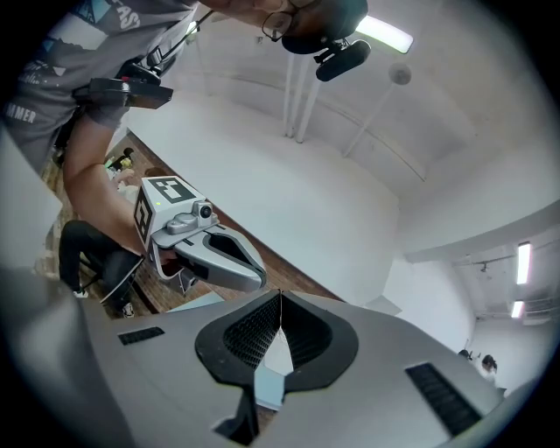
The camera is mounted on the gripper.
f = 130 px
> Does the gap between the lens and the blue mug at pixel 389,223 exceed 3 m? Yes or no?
blue mug not visible
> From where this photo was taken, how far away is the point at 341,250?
1.26 m
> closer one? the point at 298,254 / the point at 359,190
the point at 298,254
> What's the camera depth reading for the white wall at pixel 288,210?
1.32 m
